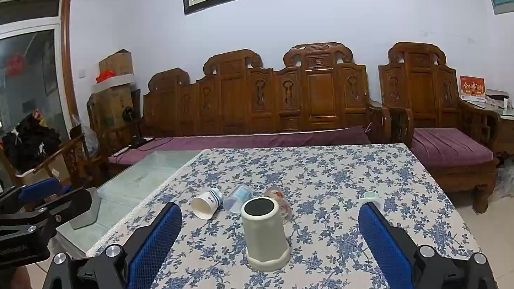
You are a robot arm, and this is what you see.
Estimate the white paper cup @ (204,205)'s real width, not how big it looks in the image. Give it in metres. roughly 0.061 m
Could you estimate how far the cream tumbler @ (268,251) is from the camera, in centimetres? roughly 36.7 cm
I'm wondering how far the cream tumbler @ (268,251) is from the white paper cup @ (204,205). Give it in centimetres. roughly 25.4 cm
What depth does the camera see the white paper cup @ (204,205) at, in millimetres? roughly 552 mm
